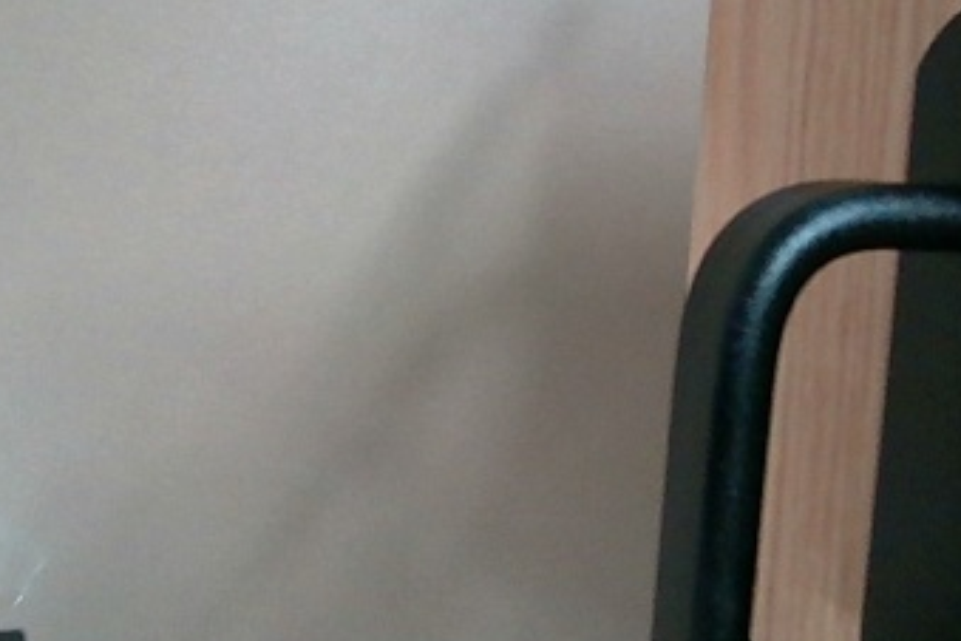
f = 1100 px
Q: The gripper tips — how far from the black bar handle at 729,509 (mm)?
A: My estimate: 73 millimeters.
